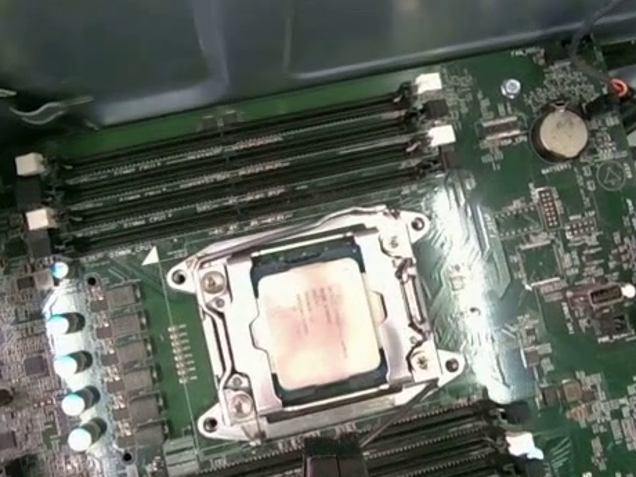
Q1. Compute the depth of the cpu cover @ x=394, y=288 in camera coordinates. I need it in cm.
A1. Approximately 20.7 centimeters.

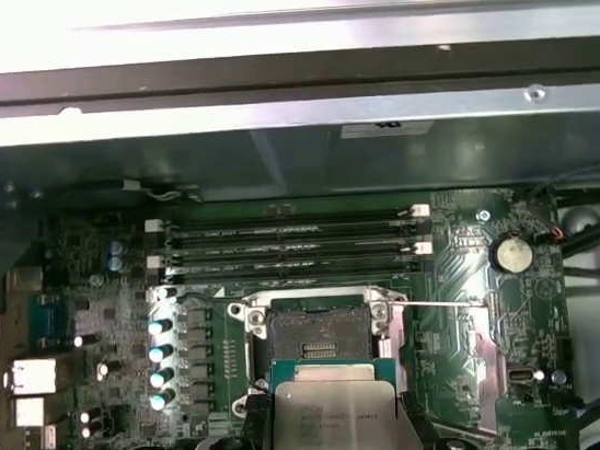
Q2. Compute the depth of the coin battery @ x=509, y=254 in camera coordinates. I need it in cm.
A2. Approximately 24.2 centimeters.

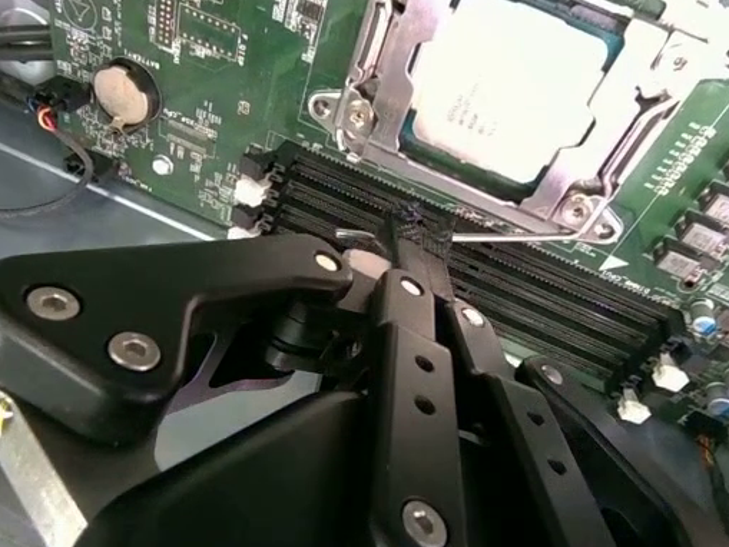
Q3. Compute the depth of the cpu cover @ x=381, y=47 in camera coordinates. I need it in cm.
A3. Approximately 15.4 centimeters.

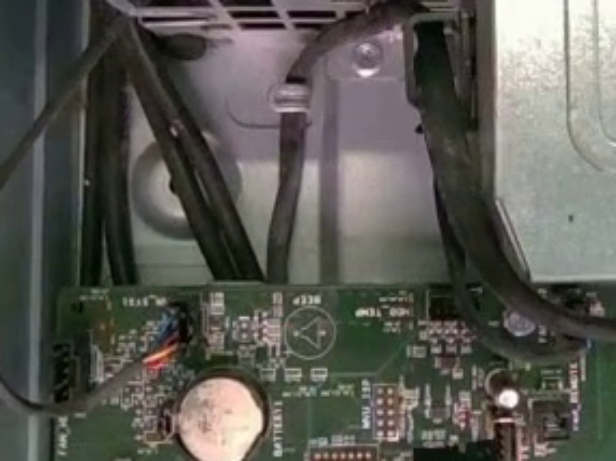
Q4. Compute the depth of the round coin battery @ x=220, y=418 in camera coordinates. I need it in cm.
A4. Approximately 20.7 centimeters.

